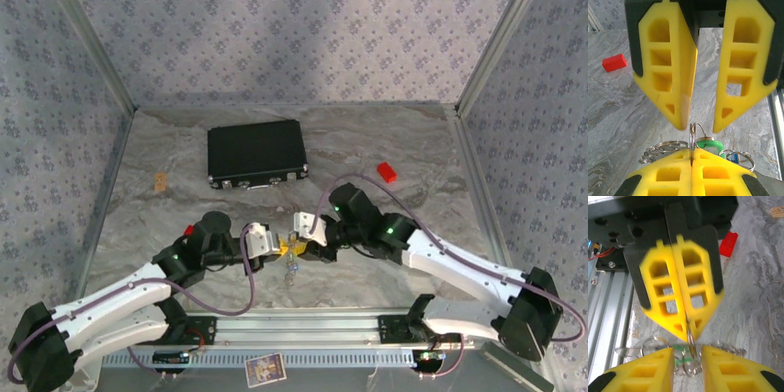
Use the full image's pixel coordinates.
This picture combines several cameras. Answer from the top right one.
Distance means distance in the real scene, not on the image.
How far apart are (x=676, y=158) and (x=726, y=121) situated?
3.0cm

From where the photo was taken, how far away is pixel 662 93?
0.081m

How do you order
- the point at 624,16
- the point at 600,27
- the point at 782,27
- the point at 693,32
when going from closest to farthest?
the point at 782,27
the point at 693,32
the point at 624,16
the point at 600,27

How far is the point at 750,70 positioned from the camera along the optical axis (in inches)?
2.71

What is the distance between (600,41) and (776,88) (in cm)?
64.1

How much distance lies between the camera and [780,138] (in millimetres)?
263

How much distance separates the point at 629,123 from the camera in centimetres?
33.7

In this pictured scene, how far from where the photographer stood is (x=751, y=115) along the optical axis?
299 millimetres

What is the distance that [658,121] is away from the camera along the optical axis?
1.073ft

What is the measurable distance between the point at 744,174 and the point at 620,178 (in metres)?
0.263

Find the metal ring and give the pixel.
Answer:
[690, 132]

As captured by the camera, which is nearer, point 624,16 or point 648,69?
point 648,69

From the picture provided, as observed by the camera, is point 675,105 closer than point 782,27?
No

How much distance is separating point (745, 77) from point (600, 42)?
0.683 metres

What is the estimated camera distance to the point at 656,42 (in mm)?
80

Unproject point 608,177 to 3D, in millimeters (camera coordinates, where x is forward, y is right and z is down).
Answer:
(270, -131, 134)

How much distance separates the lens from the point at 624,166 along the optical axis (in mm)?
277

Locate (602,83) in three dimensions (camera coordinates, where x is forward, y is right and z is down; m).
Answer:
(0.446, -0.233, -0.040)

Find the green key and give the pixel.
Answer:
[710,143]
